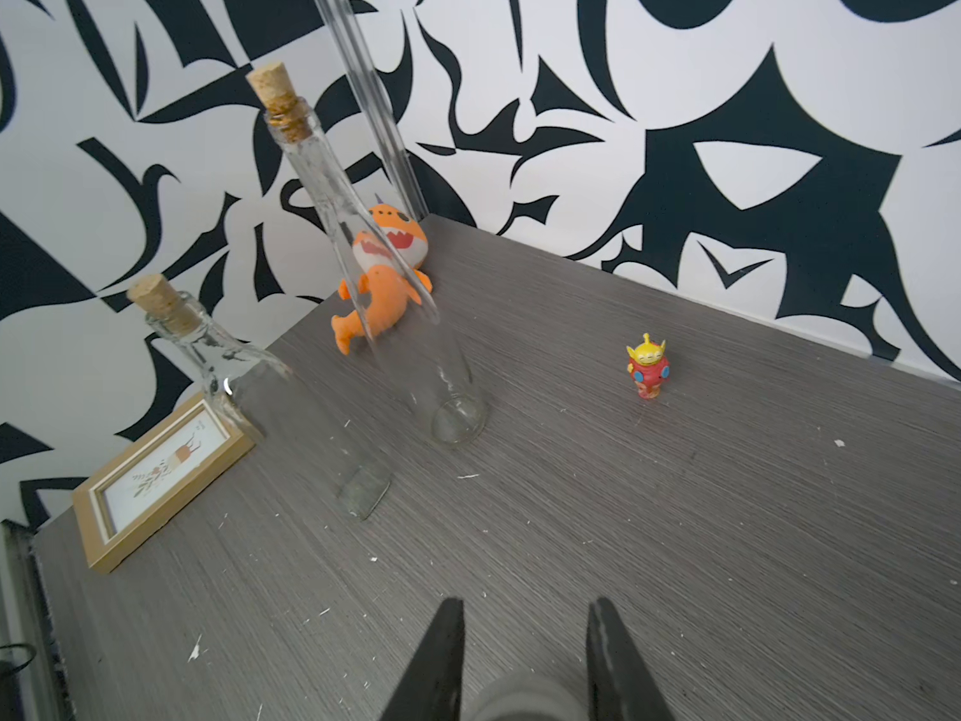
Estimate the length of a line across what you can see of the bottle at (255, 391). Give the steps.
Real size ≈ 27.7 cm
Edges: (132, 286), (381, 499)
Size in pixels = √((381 − 132)² + (499 − 286)²) = 328 px
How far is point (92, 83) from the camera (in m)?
0.480
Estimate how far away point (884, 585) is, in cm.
32.1
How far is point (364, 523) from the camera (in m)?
0.441
